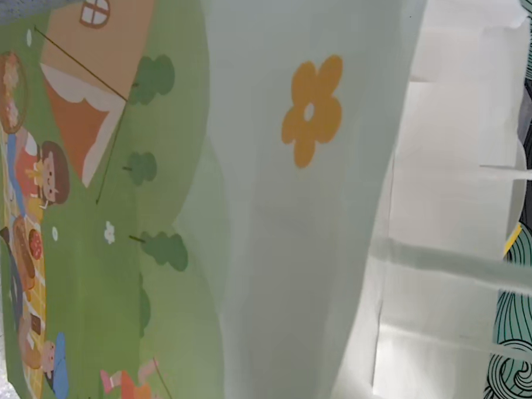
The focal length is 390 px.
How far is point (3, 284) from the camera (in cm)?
25.8
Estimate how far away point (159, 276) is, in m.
0.131
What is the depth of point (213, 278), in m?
0.113
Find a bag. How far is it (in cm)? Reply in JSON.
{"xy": [264, 108], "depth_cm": 9.8}
